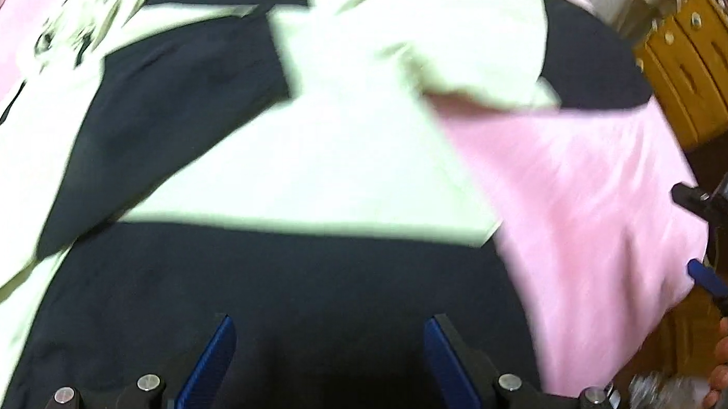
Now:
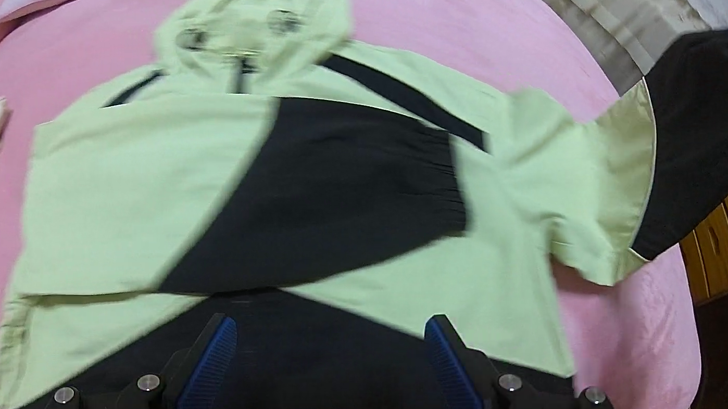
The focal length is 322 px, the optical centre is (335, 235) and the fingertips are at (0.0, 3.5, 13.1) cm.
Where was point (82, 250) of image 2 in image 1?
out of view
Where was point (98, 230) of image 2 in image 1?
[2, 228]
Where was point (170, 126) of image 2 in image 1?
[33, 118]
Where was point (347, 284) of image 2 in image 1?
[171, 190]
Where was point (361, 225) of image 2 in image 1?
[180, 127]
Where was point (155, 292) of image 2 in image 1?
[40, 260]
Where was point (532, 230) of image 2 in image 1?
[386, 66]
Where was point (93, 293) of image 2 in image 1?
[7, 281]
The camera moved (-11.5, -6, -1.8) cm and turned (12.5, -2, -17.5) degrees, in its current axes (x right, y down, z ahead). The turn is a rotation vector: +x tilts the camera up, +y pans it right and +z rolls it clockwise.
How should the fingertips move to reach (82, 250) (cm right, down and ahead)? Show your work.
In image 1: out of view, so can't triangulate
Estimated depth: about 22.4 cm
Right of the camera: about -22.9 cm
Down from the camera: about 1.4 cm
From the fingertips = (right, down, depth) - fingertips = (-22.9, 1.4, 22.4) - (0.0, 3.5, 13.1) = (-22.9, -2.1, 9.3) cm
Between the fingers? no
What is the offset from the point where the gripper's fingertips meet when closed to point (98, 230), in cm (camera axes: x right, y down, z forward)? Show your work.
In image 1: (2, 228)
Lens distortion: too large to triangulate
Estimated depth: about 23.2 cm
Right of the camera: about -21.3 cm
Down from the camera: about -0.4 cm
From the fingertips = (right, down, depth) - fingertips = (-21.3, -0.4, 23.2) - (0.0, 3.5, 13.1) = (-21.3, -3.9, 10.1) cm
Between the fingers? no
